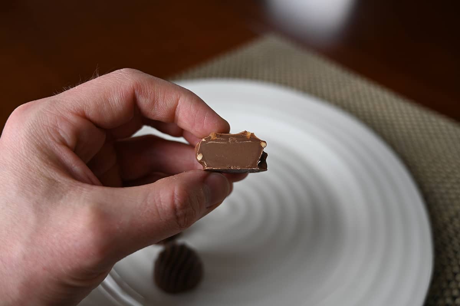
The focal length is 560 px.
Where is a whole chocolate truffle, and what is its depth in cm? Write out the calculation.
Position in the image: (177, 268)
Opposite edges: (161, 289), (193, 250)
Size in the image = √((193 - 161)² + (289 - 250)²) = 50 px
True size ≈ 2.5 cm
Depth = focal length × true size / size in the image = 560 × 2.5 / 50 = 28.0 cm
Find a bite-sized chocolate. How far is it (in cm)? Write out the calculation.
Position in the image: (232, 152)
Opposite edges: (195, 151), (267, 154)
Size in the image = √((267 - 195)² + (154 - 151)²) = 72 px
True size ≈ 3.2 cm
Depth = focal length × true size / size in the image = 560 × 3.2 / 72 = 24.9 cm
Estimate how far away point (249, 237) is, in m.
0.304
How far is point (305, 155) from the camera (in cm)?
34.3
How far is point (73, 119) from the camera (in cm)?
25.6
